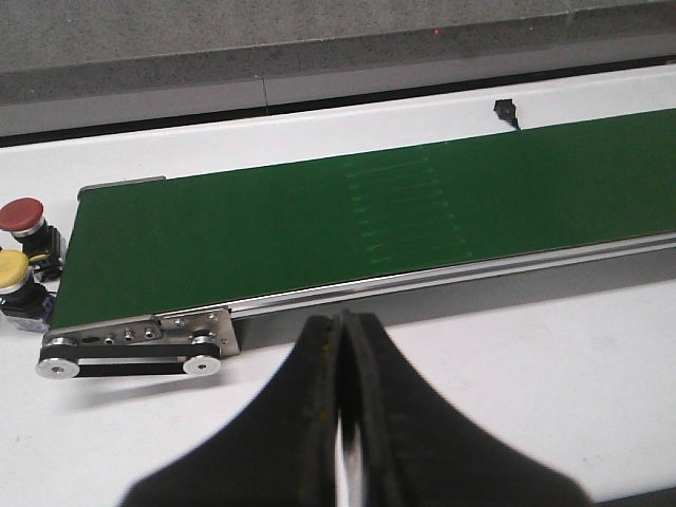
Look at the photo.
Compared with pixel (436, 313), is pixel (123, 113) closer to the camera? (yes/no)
No

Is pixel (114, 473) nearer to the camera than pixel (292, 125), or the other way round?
pixel (114, 473)

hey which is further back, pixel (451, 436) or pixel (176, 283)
pixel (176, 283)

